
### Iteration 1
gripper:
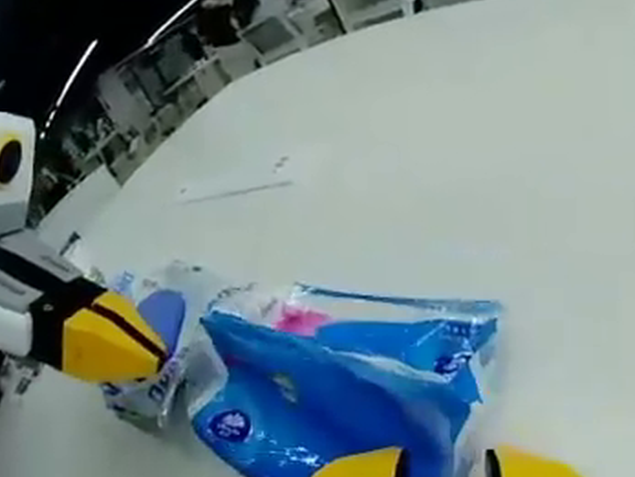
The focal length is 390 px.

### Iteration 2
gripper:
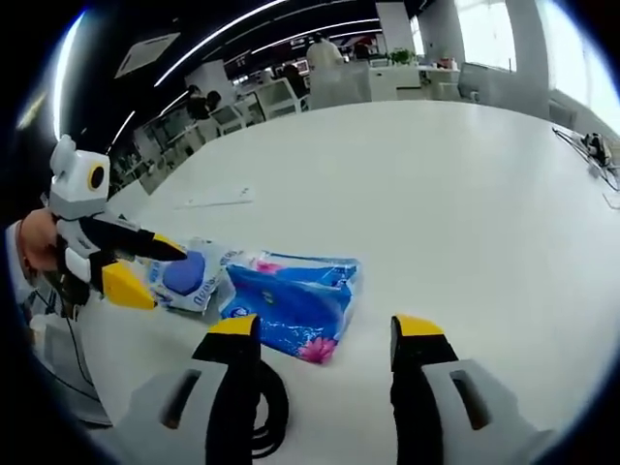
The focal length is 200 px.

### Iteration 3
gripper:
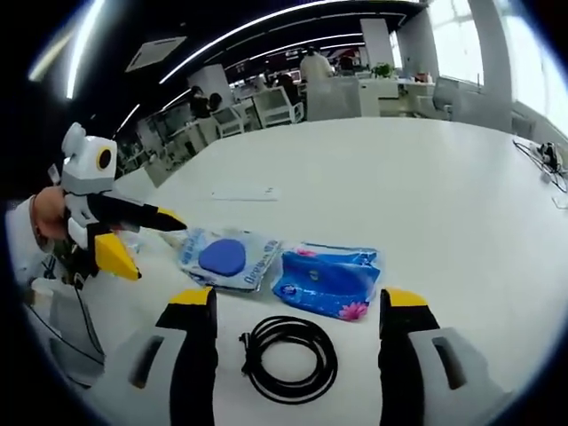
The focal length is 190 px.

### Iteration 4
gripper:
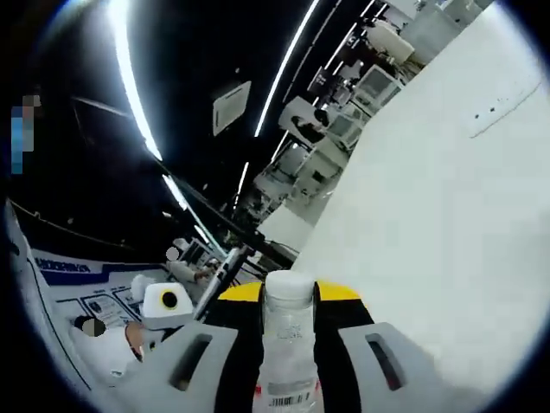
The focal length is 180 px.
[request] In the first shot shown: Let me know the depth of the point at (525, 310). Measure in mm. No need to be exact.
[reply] 145
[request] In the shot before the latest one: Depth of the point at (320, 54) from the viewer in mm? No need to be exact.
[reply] 1930
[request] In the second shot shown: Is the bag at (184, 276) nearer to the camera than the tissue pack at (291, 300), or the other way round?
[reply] tissue pack
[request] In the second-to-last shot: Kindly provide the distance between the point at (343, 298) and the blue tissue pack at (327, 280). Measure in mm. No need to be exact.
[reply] 32
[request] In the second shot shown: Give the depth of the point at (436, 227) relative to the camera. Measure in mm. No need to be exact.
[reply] 222
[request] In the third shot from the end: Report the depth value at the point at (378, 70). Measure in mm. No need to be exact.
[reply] 2147
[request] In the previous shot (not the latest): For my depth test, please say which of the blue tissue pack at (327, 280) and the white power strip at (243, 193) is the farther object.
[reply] white power strip
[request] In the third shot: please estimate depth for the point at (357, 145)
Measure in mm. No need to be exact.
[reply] 555
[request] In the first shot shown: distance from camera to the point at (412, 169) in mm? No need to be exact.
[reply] 266
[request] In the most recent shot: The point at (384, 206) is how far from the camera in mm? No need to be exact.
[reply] 269
